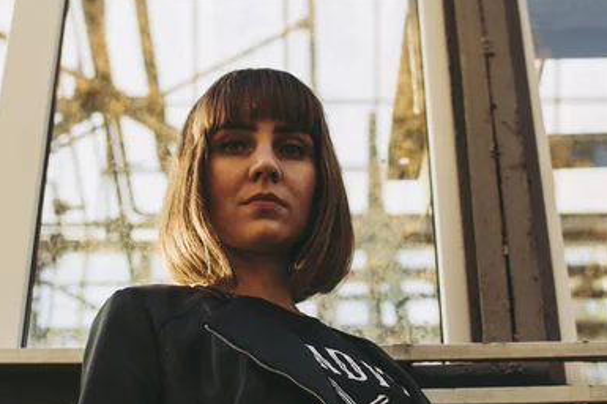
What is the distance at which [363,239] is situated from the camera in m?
1.68

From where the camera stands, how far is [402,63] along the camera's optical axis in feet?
5.98

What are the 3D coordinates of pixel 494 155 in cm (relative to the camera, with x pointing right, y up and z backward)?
(30, 7, -167)

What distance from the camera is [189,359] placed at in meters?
1.06

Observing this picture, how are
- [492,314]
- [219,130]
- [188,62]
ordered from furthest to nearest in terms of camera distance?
[188,62] → [492,314] → [219,130]

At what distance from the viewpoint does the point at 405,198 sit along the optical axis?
171 centimetres

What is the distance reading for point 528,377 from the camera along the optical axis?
1.48m

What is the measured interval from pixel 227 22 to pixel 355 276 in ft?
1.76

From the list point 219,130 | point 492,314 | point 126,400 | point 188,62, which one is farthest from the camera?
point 188,62

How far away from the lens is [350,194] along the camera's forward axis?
1.72m

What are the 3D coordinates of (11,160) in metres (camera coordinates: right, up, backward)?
(-0.47, 0.07, -1.68)

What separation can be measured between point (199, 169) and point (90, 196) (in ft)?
1.76

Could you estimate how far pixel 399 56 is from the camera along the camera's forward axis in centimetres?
183

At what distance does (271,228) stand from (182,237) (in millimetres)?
108

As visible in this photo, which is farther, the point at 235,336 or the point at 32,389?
the point at 32,389

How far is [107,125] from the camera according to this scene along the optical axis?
1750 mm

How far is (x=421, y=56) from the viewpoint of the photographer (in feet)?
5.96

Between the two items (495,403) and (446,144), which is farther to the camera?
(446,144)

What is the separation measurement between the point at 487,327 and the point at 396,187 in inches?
11.9

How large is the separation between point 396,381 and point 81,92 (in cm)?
84

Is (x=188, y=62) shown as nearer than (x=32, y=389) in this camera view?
No

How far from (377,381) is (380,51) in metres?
0.81

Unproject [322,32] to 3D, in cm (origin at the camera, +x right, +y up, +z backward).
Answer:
(3, 30, -186)
